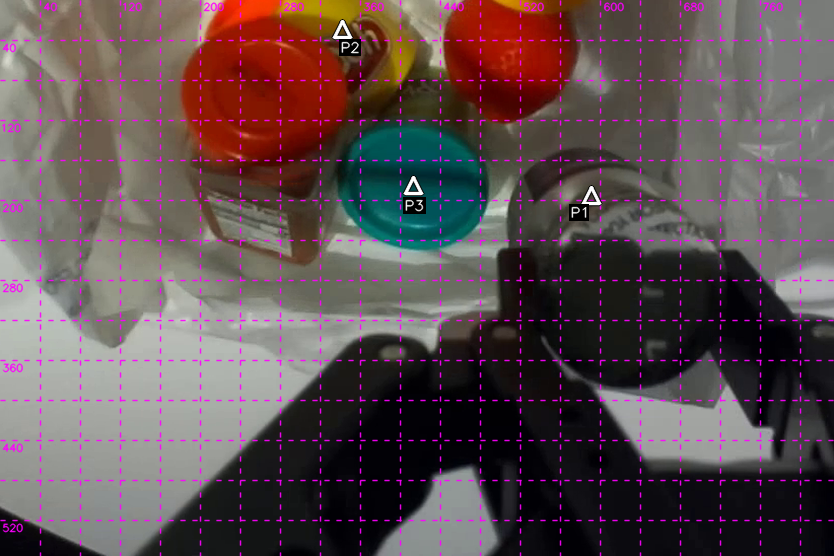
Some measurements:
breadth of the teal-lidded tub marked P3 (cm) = 4.6
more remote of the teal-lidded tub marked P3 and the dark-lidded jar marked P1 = teal-lidded tub
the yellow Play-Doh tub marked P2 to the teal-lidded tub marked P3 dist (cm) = 5.4
